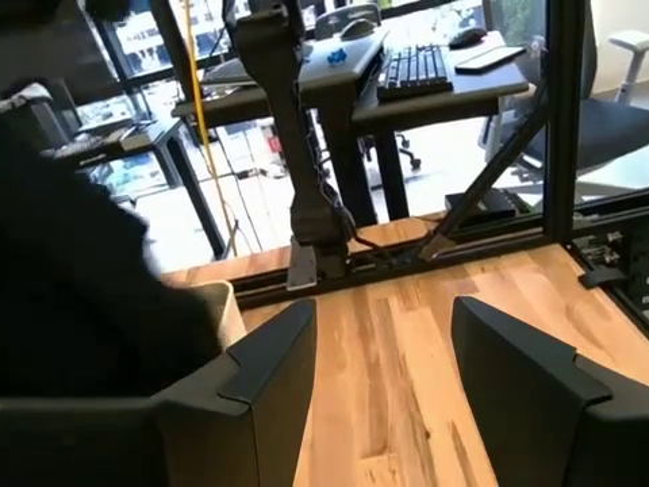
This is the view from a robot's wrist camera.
> Could you figure out which of the point at (384, 108) and the point at (544, 77) is farther away?
the point at (384, 108)
> Under 9 inches from the camera, the point at (460, 460)? Return a boolean.
false
> How far away does the point at (188, 232) sit from the point where this was shot, in inches?
approximately 115.6 inches
> how far is it the point at (460, 460) to the point at (544, 125)
In inches, please.
approximately 18.4 inches
> Depth comparison between the point at (302, 374) and the point at (544, 125): which is farther?
the point at (544, 125)
> Depth reading at the point at (210, 213), in inches?
approximately 98.5 inches
